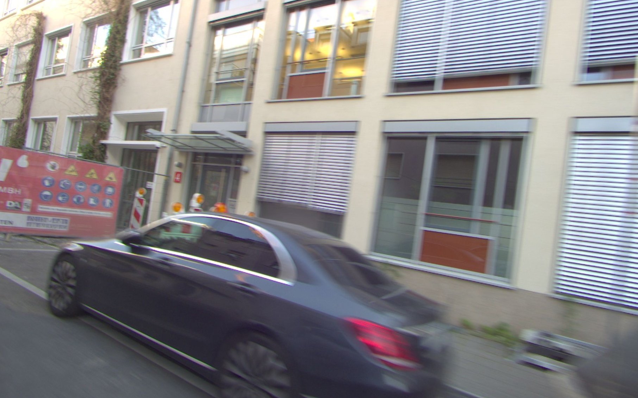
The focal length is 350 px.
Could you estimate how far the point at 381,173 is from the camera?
711 centimetres

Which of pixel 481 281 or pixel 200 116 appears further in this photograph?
pixel 200 116

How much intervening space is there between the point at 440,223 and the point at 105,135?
12.0 metres

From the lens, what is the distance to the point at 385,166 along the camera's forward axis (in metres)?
7.18

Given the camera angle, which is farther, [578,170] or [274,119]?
[274,119]

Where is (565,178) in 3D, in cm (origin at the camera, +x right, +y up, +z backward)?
(380, 30, -540)

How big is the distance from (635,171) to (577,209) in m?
1.23

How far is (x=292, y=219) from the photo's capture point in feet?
26.7

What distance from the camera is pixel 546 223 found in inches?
214

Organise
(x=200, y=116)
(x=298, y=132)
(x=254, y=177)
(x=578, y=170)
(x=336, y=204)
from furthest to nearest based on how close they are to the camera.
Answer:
(x=200, y=116)
(x=254, y=177)
(x=298, y=132)
(x=336, y=204)
(x=578, y=170)

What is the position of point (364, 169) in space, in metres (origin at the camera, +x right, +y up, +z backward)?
(0.93, 0.59, -7.11)

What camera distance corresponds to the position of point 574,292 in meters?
5.21

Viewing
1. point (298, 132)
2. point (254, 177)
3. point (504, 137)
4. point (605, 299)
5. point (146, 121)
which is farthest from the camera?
point (146, 121)

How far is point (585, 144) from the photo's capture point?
17.6ft

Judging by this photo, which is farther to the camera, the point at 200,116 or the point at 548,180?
the point at 200,116

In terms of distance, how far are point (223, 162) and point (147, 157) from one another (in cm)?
274

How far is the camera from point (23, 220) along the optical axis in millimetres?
7644

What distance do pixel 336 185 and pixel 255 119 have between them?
2.95 metres

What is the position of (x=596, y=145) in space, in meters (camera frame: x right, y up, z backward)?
(4.20, 0.78, -5.32)

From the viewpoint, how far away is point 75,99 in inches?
556

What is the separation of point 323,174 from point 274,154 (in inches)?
58.8

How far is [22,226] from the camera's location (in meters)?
7.63

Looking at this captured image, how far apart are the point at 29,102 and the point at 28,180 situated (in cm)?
1163
